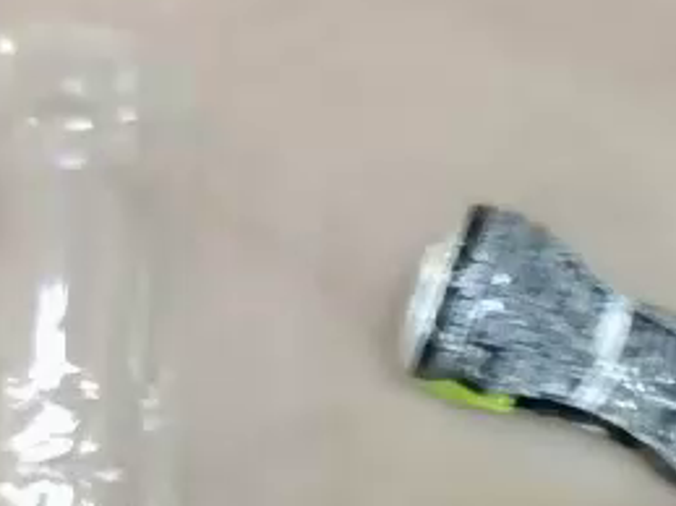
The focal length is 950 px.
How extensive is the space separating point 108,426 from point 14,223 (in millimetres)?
81

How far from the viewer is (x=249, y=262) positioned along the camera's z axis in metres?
0.33

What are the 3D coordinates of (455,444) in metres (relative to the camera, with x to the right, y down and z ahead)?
(0.039, 0.064, 0.309)

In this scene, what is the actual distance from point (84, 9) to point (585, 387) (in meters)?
0.24

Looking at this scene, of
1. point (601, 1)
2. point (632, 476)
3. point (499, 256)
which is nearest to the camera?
point (499, 256)

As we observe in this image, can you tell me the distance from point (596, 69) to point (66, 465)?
23.3cm

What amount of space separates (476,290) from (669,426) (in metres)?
0.07

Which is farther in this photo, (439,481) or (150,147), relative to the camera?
(150,147)

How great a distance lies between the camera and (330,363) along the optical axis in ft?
1.05

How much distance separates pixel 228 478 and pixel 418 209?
113 mm

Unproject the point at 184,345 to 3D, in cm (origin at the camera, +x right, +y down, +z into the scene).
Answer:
(-5.4, 3.1, 32.6)

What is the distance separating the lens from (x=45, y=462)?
30.6 cm

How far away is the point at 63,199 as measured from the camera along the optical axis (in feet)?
1.09

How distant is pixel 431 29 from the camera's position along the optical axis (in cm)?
34.4

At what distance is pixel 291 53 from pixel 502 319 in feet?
0.45

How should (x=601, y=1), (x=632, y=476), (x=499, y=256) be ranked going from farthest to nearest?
(x=601, y=1) > (x=632, y=476) > (x=499, y=256)

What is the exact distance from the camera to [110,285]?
1.085ft

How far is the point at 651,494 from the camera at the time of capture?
0.979 feet

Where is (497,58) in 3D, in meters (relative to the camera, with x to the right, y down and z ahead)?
(0.056, -0.072, 0.339)

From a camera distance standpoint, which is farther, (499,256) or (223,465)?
(223,465)

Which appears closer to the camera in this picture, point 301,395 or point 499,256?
point 499,256

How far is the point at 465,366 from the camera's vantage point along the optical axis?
0.27 metres

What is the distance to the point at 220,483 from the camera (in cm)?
31.4
